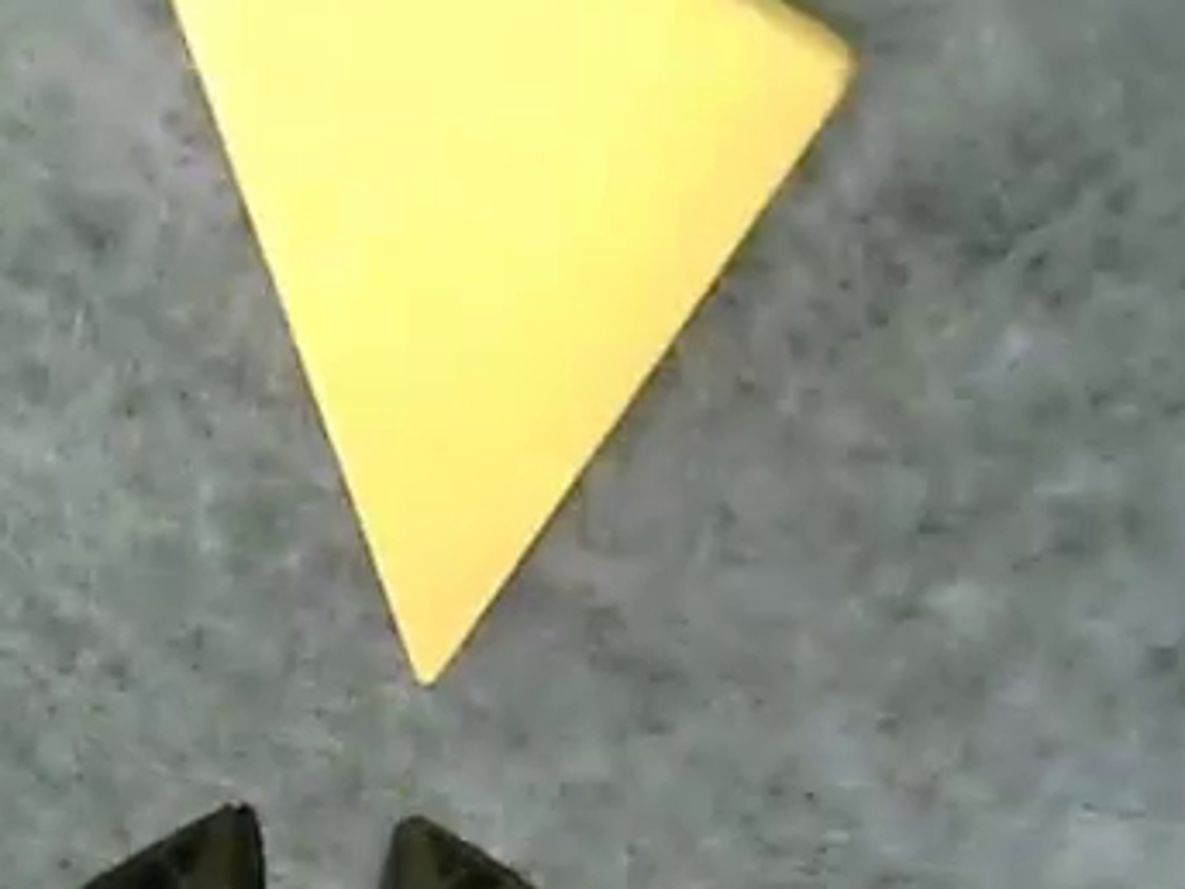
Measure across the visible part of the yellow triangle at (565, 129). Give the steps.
True size ≈ 5.1 cm
Edges: (258, 241), (828, 34)
Size in pixels = sqrt((828 - 258)^2 + (241 - 34)^2) = 606 px
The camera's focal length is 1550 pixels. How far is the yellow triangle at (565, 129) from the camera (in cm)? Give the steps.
Depth = focal length * true size / size in pixels = 1550 * 5.1 / 606 = 13.0 cm
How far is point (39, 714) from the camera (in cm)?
18.1
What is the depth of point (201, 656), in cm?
17.3
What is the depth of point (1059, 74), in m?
0.125
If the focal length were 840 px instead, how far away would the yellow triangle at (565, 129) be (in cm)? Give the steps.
Depth = focal length * true size / size in pixels = 840 * 5.1 / 606 = 7.1 cm
